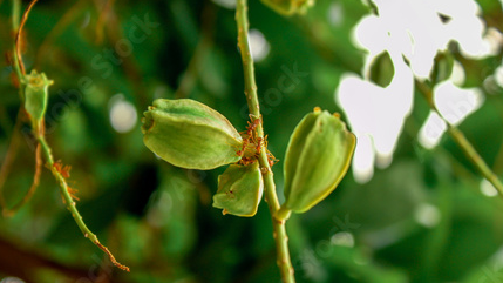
Q: How much jaw opening does the green seed pod at <315, 160> require? Reply in plain English.
A: The span of the green seed pod at <315, 160> from edge to edge is 1.3 centimeters.
Q: In this picture, how far from the camera is the green stem at <264, 160>? Reply in plain English.
A: In camera coordinates, the green stem at <264, 160> has a depth of 18.0 centimeters.
Q: what length is the green seed pod at <315, 160>
Reply in plain English.
A: Physically, the green seed pod at <315, 160> is about 2.3 centimeters in length.
